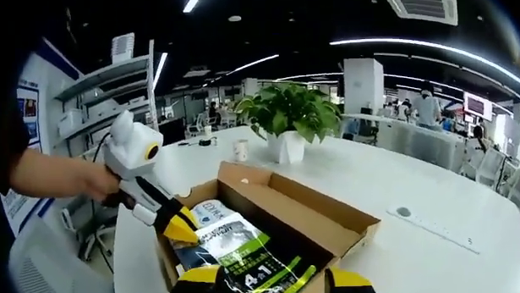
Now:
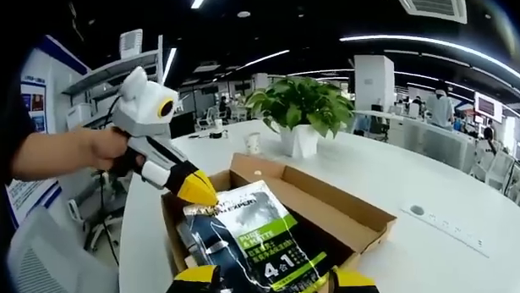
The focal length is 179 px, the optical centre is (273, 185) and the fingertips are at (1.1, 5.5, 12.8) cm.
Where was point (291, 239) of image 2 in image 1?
[266, 252]
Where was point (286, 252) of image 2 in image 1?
[263, 263]
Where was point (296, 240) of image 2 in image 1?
[271, 253]
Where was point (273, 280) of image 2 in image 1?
[253, 287]
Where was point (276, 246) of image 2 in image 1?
[254, 259]
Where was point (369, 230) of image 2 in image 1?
[352, 233]
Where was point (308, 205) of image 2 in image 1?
[291, 211]
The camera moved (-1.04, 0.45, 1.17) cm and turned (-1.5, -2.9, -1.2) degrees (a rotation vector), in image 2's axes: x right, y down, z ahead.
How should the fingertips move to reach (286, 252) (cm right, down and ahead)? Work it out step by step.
Same point in image 1: (263, 263)
Lens distortion: too large to triangulate
Depth: about 17.4 cm
Right of the camera: about 1.3 cm
Down from the camera: about 6.9 cm
From the fingertips = (right, down, depth) - fingertips = (1.3, 6.9, 17.4) - (1.1, 5.5, 12.8) = (0.2, 1.4, 4.6) cm
Between the fingers? no
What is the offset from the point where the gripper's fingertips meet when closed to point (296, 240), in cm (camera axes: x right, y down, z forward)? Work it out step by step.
Same point in image 1: (271, 253)
Lens distortion: too large to triangulate
Depth: about 18.6 cm
Right of the camera: about 2.5 cm
Down from the camera: about 6.1 cm
From the fingertips = (right, down, depth) - fingertips = (2.5, 6.1, 18.6) - (1.1, 5.5, 12.8) = (1.4, 0.6, 5.8) cm
Between the fingers? no
